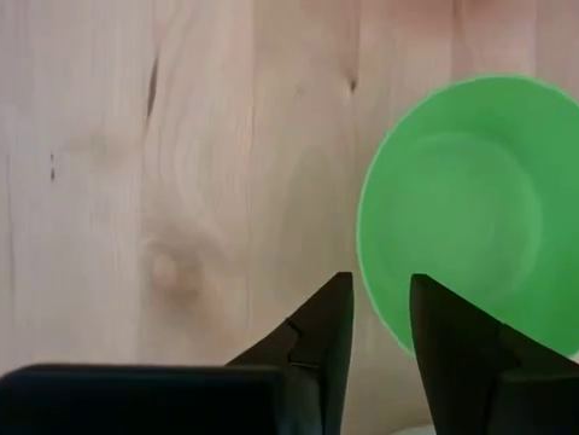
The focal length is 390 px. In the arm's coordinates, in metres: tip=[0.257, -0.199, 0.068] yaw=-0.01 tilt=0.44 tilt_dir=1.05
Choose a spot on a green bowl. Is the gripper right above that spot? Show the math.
Green bowl: pixel (497, 203)
Spot straight below the gripper: (329, 266)
Offset right in the image: about 0.085 m
Offset up in the image: about 0.031 m
Image right, in the arm's axes = (cos(yaw), sin(yaw)) = (cos(-0.01), sin(-0.01)) = (1.000, -0.010)
Image up, in the arm's axes = (-sin(yaw), cos(yaw)) = (0.010, 1.000)
Move = offset right * image right + offset up * image up = 0.085 * (1.000, -0.010) + 0.031 * (0.010, 1.000) = (0.085, 0.030) m
Target = tip + move = (0.257, -0.199) + (0.085, 0.030) = (0.342, -0.169) m
Length of the move = sqrt(0.085^2 + 0.030^2) = 0.090 m
Lined up (within 0.02 m)? 0.090 >= 0.02, so no
